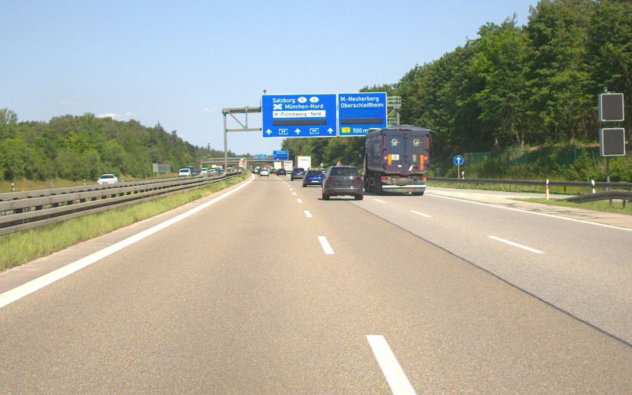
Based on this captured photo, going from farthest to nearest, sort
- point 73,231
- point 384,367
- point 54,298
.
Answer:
point 73,231 > point 54,298 > point 384,367

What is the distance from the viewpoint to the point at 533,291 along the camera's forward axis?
16.3 metres

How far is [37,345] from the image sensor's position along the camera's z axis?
11.4 m

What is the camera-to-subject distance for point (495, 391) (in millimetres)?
9088

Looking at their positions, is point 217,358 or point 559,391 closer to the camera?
point 559,391

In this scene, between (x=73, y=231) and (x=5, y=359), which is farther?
(x=73, y=231)

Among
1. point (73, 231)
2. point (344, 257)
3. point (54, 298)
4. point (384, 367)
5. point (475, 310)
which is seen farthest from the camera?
point (73, 231)

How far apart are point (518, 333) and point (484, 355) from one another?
1.51 meters

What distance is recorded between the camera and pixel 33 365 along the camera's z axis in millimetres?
10167

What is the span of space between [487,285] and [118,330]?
6.24 m

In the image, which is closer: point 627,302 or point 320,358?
point 320,358

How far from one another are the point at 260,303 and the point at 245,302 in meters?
0.22

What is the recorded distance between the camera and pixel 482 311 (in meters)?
14.0

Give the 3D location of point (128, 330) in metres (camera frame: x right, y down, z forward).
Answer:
(-1.71, 1.20, 12.30)

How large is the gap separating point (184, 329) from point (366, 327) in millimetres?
1697

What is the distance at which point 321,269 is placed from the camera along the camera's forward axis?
19.7m

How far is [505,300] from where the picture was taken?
49.4 feet

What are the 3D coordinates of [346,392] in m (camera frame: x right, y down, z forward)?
(0.20, 1.30, 9.06)

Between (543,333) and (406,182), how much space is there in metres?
59.9

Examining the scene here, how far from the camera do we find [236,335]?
1198cm

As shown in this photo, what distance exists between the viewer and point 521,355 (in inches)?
427

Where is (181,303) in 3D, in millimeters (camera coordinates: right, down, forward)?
(-1465, 1149, 14714)

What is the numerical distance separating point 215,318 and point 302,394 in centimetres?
433
